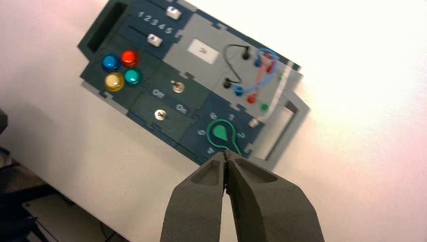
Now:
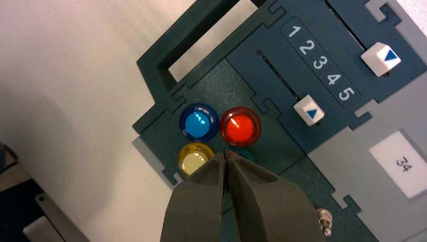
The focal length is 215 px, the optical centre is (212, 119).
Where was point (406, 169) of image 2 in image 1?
[205, 52]
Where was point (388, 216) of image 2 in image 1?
[206, 75]
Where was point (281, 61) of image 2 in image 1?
[139, 26]
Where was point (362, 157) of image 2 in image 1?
[185, 53]
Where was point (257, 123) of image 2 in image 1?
[136, 54]
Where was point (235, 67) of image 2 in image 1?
[121, 34]
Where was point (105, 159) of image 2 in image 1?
[73, 130]
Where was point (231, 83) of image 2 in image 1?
[121, 42]
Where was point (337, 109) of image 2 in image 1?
[167, 37]
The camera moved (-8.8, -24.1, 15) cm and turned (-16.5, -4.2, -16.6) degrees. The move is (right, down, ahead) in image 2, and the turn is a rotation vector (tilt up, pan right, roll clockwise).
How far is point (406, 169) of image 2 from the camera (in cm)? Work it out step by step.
Same point in image 1: (205, 52)
Lens distortion: small
Corrected for the turn = (205, 52) rotated by (16.5, 4.2, 16.6) degrees = (253, -21)
Shift in y = -21 - 169 = -190 px
Pixels from centre = -21 - 119 = -140 px
Depth = (focal length * move down - pixels from centre * move ahead) / shift = (215 * (-24.1) - (-140) * 15) / (-190) = (-5181.5 - (-2100)) / (-190) = -3081.5 / (-190) = 16.2 cm
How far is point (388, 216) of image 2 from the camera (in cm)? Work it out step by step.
Same point in image 1: (206, 75)
Lens distortion: small
Corrected for the turn = (206, 75) rotated by (16.5, 4.2, 16.6) degrees = (246, 8)
Shift in y = 8 - 216 = -208 px
Pixels from centre = 8 - 119 = -111 px
Depth = (focal length * move down - pixels from centre * move ahead) / shift = (215 * (-24.1) - (-111) * 15) / (-208) = (-5181.5 - (-1665)) / (-208) = -3516.5 / (-208) = 16.9 cm
